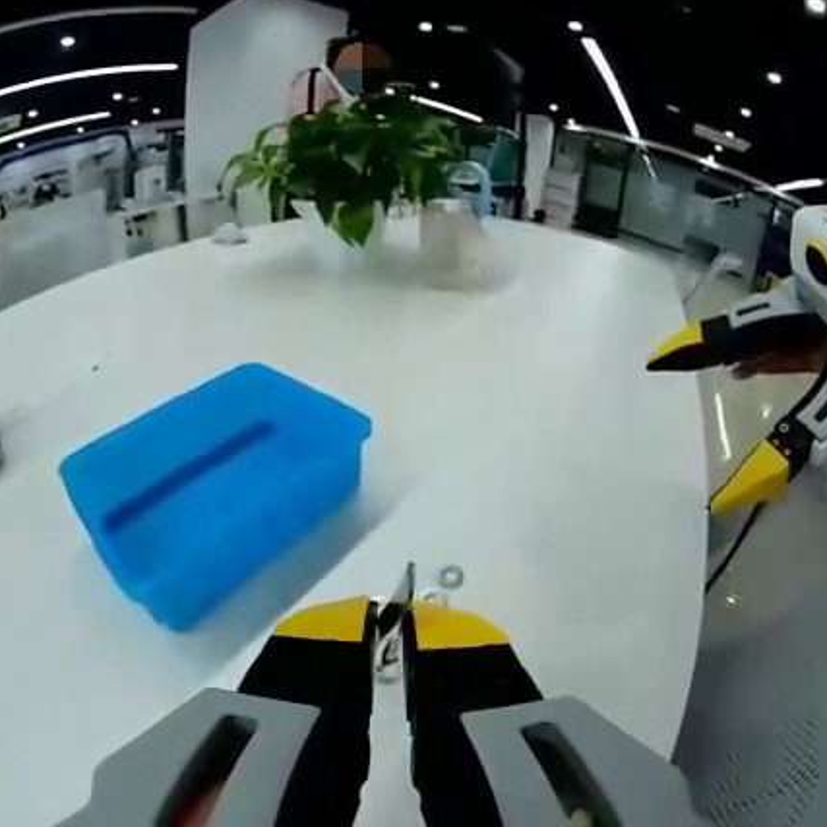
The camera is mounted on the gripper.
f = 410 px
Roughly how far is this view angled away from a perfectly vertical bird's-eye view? roughly 54 deg
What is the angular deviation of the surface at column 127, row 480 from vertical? roughly 9 deg
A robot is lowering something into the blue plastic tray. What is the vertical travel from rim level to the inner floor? roughly 5.1 cm
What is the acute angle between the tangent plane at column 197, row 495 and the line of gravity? roughly 88 deg
